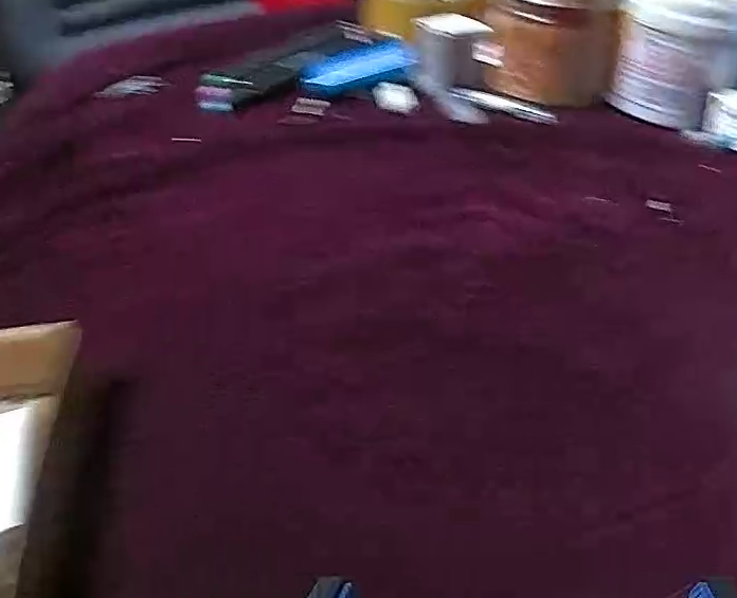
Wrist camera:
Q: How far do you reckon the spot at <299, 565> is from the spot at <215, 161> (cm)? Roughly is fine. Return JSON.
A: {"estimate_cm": 28}
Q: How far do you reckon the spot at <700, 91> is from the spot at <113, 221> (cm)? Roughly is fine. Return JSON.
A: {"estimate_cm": 37}
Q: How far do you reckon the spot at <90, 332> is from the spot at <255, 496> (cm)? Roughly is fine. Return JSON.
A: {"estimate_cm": 13}
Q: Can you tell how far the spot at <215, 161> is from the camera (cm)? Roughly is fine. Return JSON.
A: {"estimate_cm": 40}
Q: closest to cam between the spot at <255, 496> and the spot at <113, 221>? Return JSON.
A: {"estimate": "spot at <255, 496>"}
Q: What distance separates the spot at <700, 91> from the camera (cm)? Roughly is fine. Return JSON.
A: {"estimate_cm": 38}
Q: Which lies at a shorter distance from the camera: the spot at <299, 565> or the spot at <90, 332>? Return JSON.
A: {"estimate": "spot at <299, 565>"}
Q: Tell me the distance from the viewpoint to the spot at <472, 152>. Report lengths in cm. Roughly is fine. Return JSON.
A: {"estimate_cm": 38}
